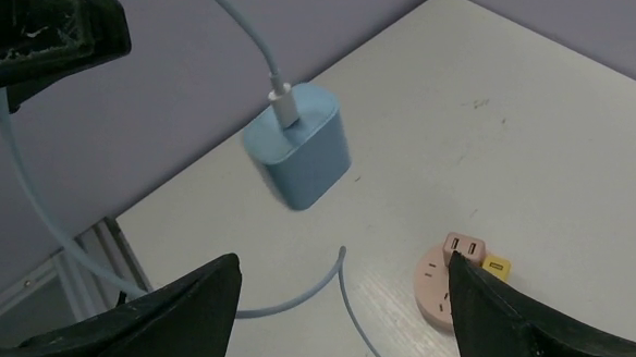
How much does the wrist need to advance for the fingertips to be even with the blue charger? I need it in inches.
=> 1.9 inches
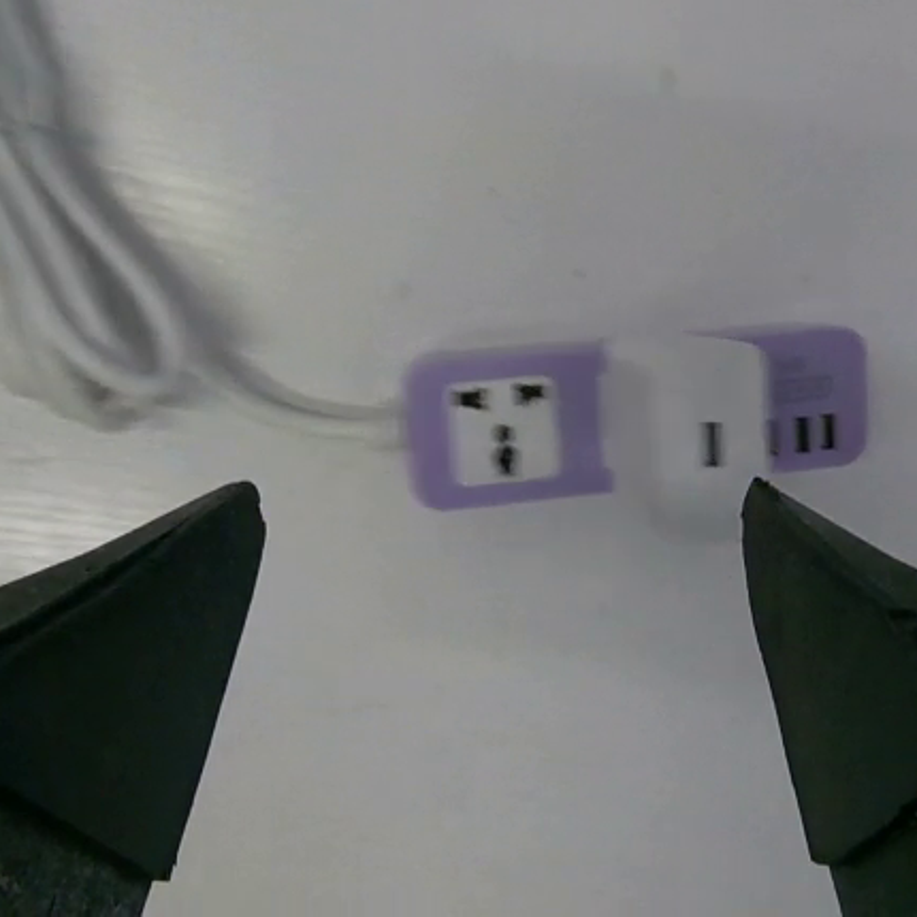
How much does the wrist need to advance for the fingertips to be even with the purple power strip? I need it in inches.
=> 4.4 inches
